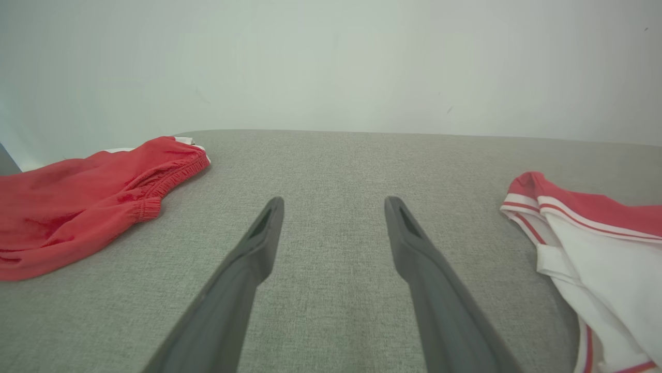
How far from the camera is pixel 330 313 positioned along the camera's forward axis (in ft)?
0.580

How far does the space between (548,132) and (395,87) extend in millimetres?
398

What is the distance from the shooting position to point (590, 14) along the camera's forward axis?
1.492 ft

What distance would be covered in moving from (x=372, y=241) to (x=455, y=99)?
49.7cm

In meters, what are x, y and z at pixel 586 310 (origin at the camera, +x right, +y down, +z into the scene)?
(0.177, 0.076, 0.162)

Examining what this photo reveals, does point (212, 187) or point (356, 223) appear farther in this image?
point (212, 187)

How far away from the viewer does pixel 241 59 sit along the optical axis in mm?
539

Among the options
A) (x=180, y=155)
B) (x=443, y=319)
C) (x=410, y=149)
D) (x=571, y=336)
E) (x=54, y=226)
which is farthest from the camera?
(x=410, y=149)

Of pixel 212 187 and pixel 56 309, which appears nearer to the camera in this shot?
pixel 56 309

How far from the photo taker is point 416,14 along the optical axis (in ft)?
1.570

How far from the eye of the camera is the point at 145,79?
56.8 cm

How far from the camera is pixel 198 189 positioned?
0.291 m

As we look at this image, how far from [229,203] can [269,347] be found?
0.504ft

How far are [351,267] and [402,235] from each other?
0.124 meters

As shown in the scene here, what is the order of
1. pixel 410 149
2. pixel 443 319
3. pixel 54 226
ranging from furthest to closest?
1. pixel 410 149
2. pixel 54 226
3. pixel 443 319

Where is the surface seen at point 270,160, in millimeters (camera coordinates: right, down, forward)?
(-79, -51, 340)

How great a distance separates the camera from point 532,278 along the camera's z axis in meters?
0.194

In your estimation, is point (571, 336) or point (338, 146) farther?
point (338, 146)

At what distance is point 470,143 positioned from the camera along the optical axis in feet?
1.303

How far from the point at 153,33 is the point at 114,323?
603 mm

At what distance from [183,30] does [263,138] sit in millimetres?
340

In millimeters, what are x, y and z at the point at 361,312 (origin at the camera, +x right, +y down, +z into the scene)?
(23, 80, 177)

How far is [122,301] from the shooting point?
0.185m
